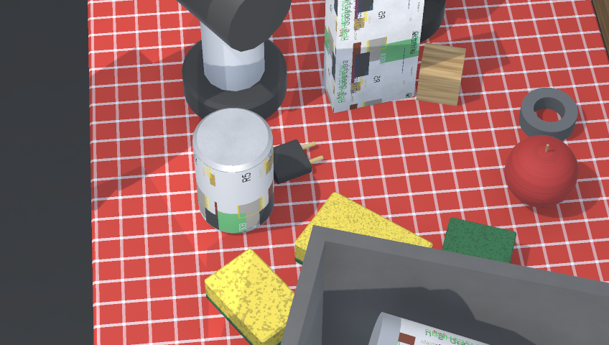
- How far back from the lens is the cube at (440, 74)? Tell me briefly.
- Looks like 1.43 m.
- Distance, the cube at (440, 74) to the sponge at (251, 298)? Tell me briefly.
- Estimated: 0.32 m.
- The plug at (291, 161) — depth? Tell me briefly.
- Looks like 1.40 m.
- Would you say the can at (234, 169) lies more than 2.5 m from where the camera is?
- No
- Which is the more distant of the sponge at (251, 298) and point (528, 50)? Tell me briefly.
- Point (528, 50) lies farther out.
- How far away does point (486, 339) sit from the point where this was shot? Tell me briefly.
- Around 1.17 m.
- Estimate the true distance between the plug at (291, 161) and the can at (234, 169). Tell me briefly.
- My estimate is 0.13 m.
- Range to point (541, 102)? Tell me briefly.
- It's roughly 1.45 m from the lens.
